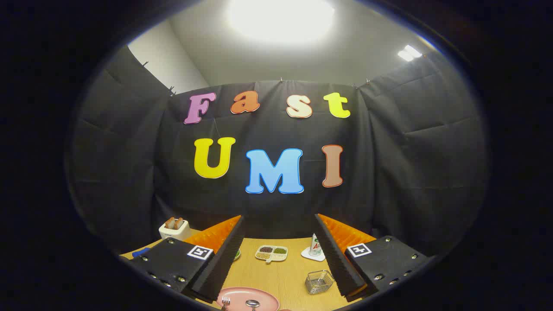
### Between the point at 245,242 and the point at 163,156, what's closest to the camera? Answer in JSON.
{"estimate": "point at 245,242"}

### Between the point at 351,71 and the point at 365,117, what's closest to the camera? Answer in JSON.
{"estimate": "point at 365,117"}

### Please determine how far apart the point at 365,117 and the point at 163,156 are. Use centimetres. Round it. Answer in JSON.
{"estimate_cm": 151}

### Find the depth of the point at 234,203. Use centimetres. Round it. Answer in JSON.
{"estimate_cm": 80}

